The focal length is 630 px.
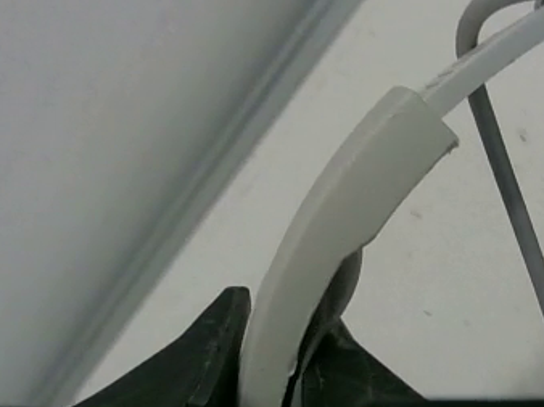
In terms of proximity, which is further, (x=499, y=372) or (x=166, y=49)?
(x=166, y=49)

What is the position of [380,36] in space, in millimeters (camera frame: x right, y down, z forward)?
(84, -129, 489)

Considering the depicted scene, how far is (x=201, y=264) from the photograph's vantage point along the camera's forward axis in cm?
55.6

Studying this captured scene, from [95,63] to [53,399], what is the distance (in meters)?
0.371

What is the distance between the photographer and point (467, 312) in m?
0.399

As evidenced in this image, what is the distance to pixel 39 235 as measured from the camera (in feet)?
1.912

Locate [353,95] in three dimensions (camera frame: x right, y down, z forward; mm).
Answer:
(64, -84, 493)

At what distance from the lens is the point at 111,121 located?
0.548 m

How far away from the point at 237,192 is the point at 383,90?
6.10 inches

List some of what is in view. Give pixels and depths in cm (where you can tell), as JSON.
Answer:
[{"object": "thin grey cable", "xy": [527, 250]}, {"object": "thin grey headband", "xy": [337, 201], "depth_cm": 9.8}]

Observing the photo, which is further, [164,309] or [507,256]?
[164,309]

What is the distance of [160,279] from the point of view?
1.924 feet

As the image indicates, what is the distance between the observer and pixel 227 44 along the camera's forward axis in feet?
1.834

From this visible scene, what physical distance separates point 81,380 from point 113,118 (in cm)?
27.0

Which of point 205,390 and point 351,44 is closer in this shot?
point 205,390

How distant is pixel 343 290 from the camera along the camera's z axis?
0.106m

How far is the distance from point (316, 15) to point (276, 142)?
118 millimetres

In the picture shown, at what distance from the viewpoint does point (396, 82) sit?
1.541 feet
